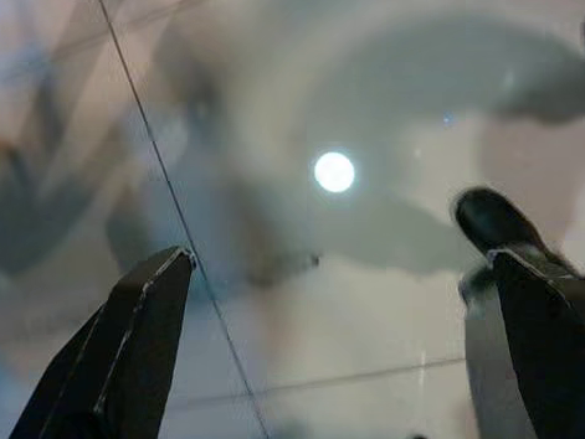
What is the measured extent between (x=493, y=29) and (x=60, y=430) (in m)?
0.610

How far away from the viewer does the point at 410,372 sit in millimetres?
741

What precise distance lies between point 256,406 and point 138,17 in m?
0.595

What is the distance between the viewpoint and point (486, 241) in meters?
0.614

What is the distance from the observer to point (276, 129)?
665 mm

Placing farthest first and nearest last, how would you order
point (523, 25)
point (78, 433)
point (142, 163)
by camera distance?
1. point (142, 163)
2. point (523, 25)
3. point (78, 433)

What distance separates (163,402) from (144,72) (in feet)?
2.145

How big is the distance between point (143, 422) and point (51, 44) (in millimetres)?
731

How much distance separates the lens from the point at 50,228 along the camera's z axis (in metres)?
0.838

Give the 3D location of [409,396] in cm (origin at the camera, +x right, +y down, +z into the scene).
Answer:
(17.4, 26.3, 75.7)

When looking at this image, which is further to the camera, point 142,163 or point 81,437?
point 142,163

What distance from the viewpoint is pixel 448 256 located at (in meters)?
0.666

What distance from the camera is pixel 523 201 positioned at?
61.6cm

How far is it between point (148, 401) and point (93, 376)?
0.049 ft

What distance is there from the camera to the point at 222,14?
635mm

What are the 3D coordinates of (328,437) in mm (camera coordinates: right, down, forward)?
(58, 345, 813)

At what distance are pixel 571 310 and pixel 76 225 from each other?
841mm

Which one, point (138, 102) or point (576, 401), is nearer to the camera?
point (576, 401)

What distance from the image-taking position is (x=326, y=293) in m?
0.728

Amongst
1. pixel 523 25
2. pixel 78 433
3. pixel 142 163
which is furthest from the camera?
pixel 142 163

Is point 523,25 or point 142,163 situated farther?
point 142,163

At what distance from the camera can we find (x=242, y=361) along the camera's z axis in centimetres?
78.8

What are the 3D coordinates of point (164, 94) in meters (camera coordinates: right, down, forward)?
(-0.173, -0.170, 0.684)
